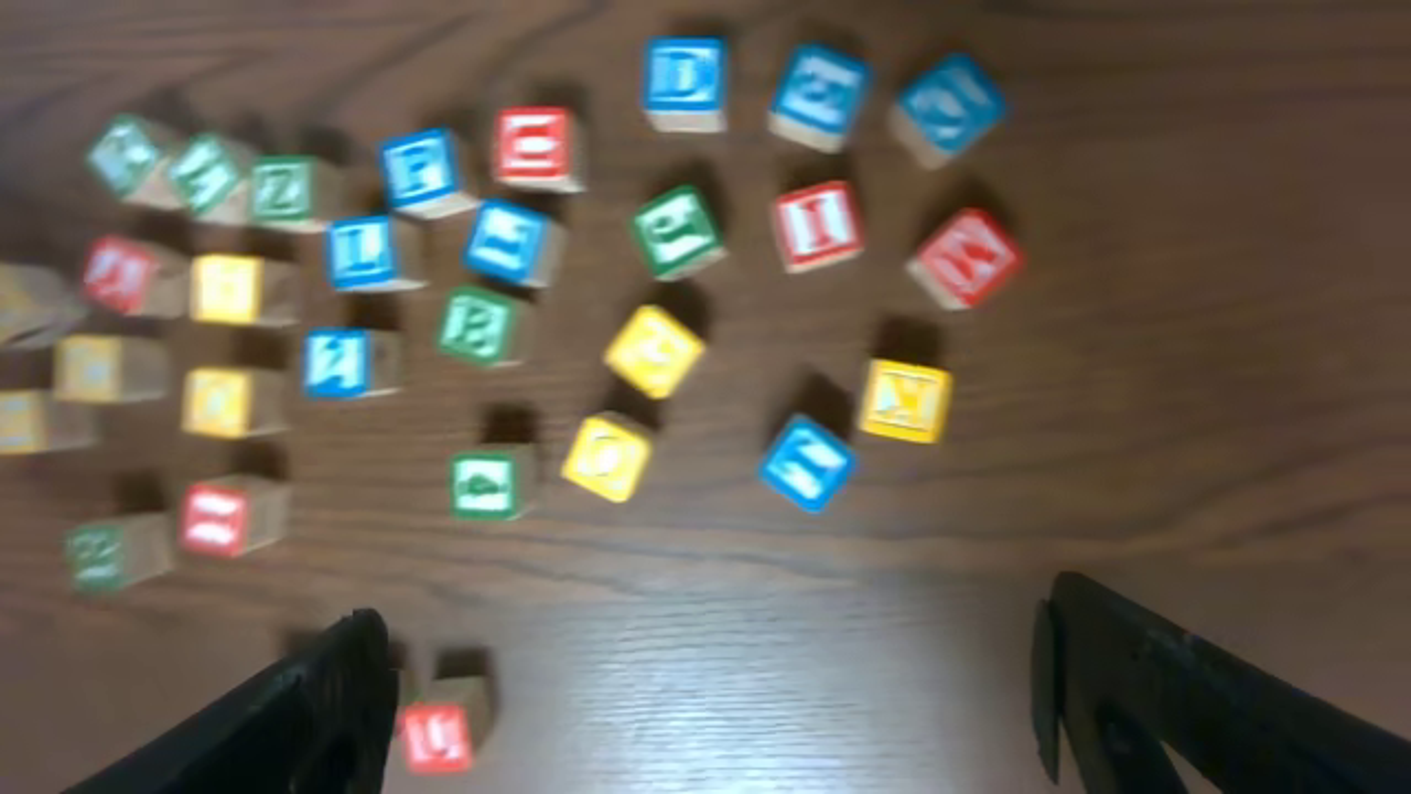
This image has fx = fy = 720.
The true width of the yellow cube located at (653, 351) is 3 cm.
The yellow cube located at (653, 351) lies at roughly 31 cm from the camera.
